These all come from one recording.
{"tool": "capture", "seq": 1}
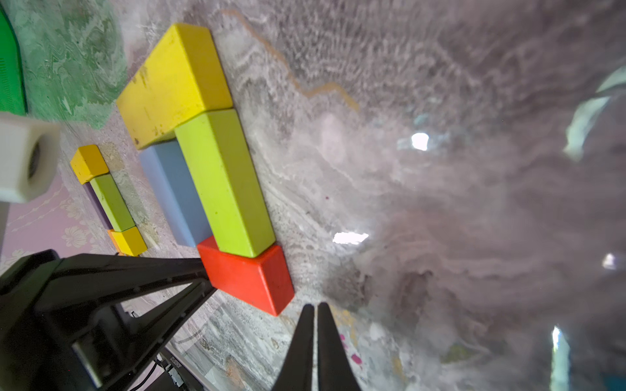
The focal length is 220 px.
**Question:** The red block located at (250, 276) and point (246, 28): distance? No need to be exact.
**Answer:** ~4 inches.

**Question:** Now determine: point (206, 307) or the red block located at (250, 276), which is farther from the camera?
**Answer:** Point (206, 307).

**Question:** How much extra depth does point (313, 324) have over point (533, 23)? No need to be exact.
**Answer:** ~2 inches.

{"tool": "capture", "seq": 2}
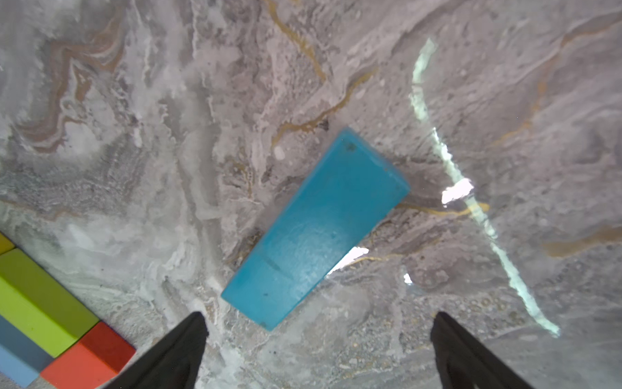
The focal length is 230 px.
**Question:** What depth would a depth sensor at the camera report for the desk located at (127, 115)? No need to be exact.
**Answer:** ~4 inches.

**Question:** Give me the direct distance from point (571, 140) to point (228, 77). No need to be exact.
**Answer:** ~5 inches.

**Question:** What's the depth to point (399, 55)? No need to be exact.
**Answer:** ~3 inches.

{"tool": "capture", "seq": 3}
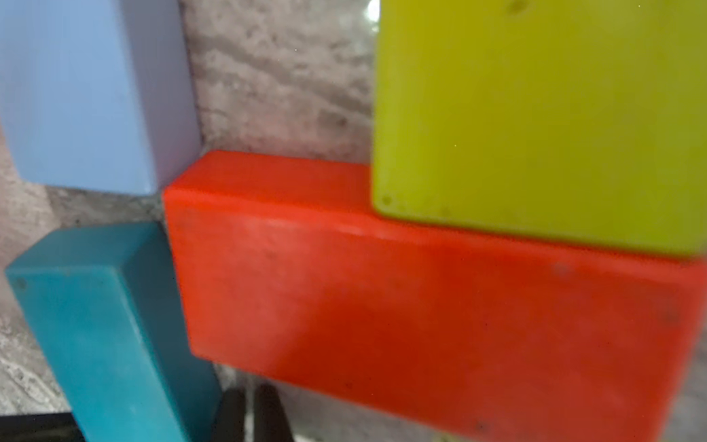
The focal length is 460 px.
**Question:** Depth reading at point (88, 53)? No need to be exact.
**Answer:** ~2 inches.

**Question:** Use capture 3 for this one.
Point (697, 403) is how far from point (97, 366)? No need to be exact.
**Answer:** ~4 inches.

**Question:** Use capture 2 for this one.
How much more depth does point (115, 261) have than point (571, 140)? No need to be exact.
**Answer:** ~2 inches.

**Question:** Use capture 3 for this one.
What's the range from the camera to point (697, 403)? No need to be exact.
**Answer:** ~3 inches.

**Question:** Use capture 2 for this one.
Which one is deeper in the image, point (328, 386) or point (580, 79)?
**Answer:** Point (328, 386).

